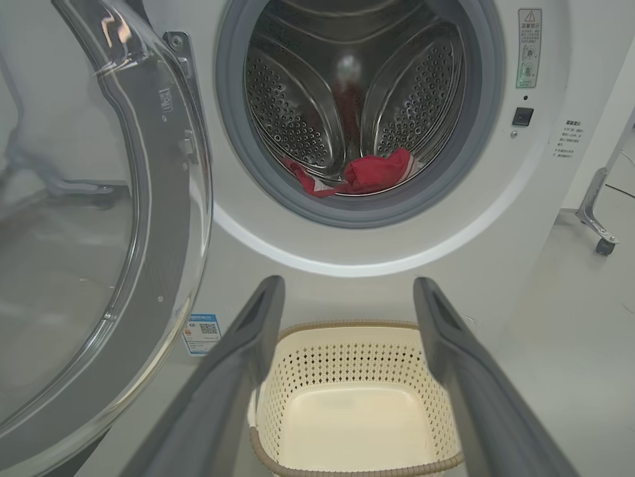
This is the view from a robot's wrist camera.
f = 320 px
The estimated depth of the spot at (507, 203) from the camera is 40cm.
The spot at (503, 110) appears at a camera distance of 35cm.
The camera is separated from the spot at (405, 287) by 50cm.
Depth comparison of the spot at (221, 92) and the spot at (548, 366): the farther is the spot at (548, 366).
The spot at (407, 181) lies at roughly 44cm from the camera.
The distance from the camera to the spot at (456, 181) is 40cm.
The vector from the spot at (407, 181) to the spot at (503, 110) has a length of 14cm.
